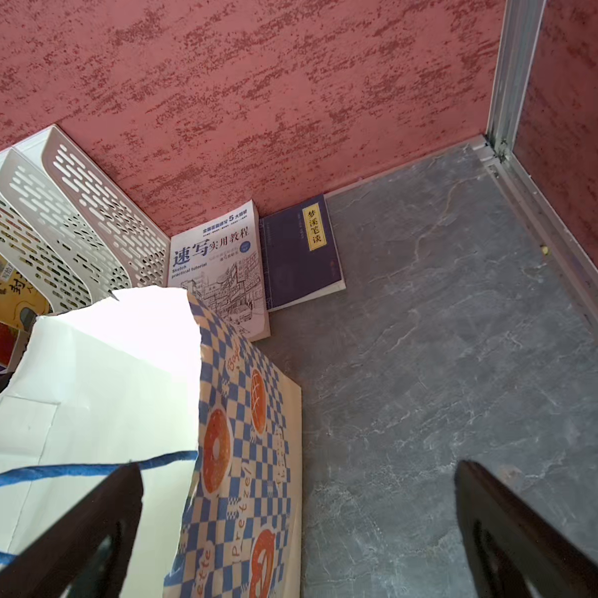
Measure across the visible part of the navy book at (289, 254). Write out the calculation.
Actual span ≈ 12.7 cm
Edge pixels: (263, 261), (335, 243)
Apparent span = √((335 - 263)² + (261 - 243)²) = 74 px
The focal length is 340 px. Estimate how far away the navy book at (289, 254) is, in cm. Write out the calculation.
Distance from the camera = focal length × actual span / apparent span = 340 × 12.7 / 74 = 58.4 cm
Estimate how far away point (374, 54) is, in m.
0.462
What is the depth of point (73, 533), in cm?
7.0
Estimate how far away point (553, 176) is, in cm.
48.8
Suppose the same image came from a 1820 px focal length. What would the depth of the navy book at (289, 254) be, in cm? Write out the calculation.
Distance from the camera = focal length × actual span / apparent span = 1820 × 12.7 / 74 = 312.4 cm
